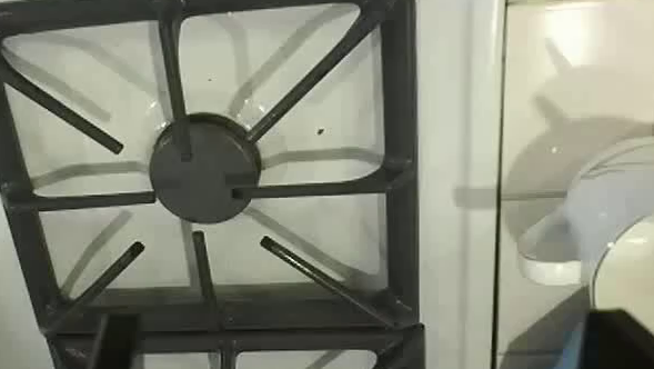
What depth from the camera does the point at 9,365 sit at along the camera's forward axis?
1.850 feet

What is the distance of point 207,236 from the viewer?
0.516m

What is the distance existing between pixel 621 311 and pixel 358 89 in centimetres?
33.4

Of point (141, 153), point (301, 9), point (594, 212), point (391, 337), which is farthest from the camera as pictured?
point (391, 337)

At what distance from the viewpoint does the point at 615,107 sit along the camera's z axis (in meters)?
0.469

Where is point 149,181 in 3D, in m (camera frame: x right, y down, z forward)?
(-0.111, -0.002, 0.499)

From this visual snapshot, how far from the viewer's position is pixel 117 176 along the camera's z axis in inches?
19.61

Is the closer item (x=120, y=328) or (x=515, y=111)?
(x=120, y=328)

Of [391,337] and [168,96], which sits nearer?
[168,96]

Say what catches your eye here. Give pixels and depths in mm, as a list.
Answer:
- grate (401,111): 470 mm

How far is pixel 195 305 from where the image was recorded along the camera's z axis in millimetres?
535

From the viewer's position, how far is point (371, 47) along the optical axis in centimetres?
47.1

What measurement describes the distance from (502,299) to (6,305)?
1.087 ft

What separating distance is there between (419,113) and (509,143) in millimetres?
53

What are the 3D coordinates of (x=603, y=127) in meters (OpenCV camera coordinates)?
(0.148, -0.030, 0.474)

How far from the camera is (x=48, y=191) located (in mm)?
505

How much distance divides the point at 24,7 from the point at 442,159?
252mm

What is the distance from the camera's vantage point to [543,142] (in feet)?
1.572
